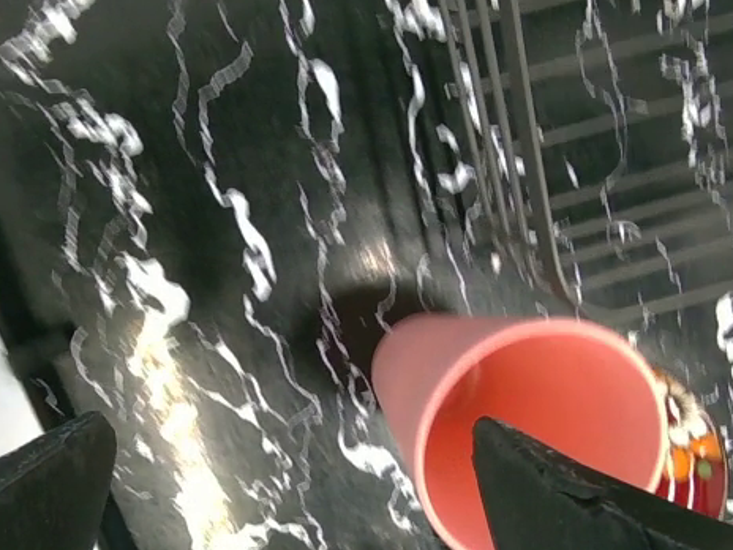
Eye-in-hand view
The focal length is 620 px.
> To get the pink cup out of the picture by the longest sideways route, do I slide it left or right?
left
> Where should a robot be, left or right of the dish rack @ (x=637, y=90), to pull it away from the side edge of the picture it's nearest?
left
